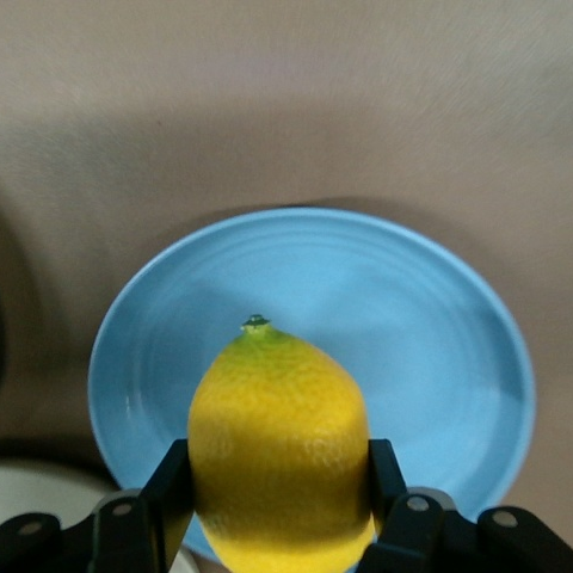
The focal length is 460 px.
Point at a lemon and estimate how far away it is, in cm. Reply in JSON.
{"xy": [277, 417], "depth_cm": 12.7}
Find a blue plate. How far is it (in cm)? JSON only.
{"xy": [431, 345], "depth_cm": 20.6}
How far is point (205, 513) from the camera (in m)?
0.133
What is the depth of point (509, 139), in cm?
18.4
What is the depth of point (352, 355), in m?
0.213
